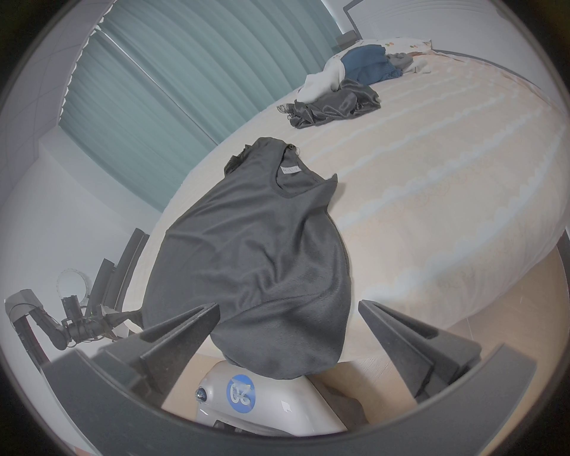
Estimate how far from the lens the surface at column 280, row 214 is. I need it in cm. About 20.6 cm
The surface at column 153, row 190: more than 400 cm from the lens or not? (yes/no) No
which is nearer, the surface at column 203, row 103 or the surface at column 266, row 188 The surface at column 266, row 188
